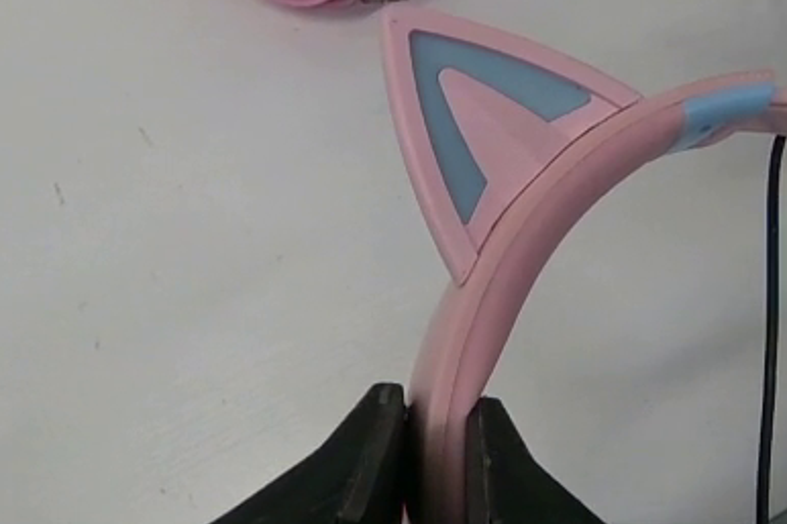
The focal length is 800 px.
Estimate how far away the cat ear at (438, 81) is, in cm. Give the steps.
True size: about 3.9 cm
Edges: (383, 28), (535, 176)
Size in the image = sqrt((535 - 383)^2 + (176 - 28)^2) = 212 px
Distance from the camera = focal length * true size / size in the image = 800 * 3.9 / 212 = 14.7 cm
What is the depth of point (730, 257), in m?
0.450
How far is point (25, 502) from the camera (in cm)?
45.5
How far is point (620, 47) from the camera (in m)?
0.487
